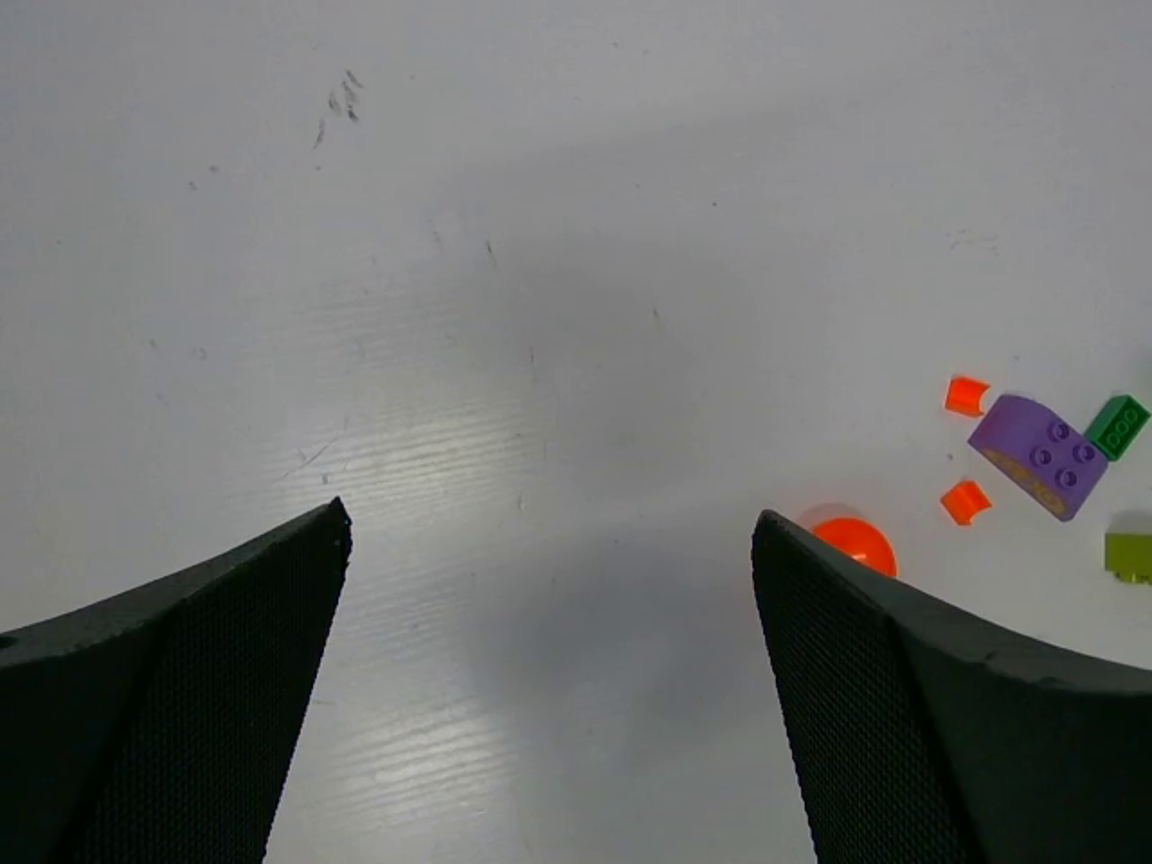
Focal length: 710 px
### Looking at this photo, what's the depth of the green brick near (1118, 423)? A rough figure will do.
approx. 14 in

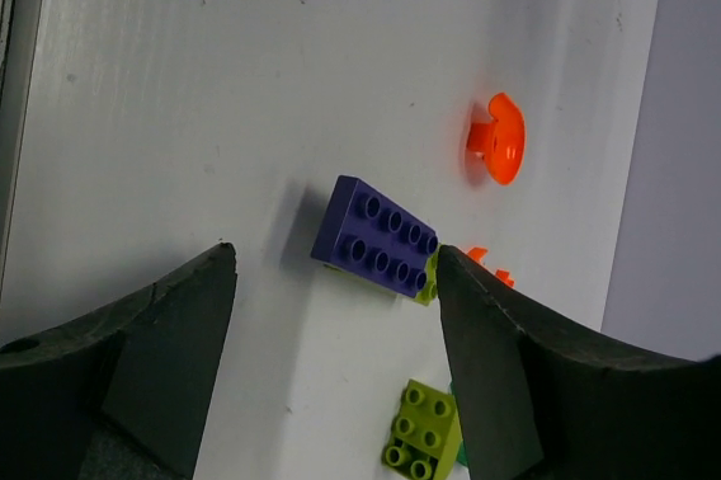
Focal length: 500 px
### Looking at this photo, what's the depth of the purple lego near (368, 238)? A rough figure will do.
approx. 7 in

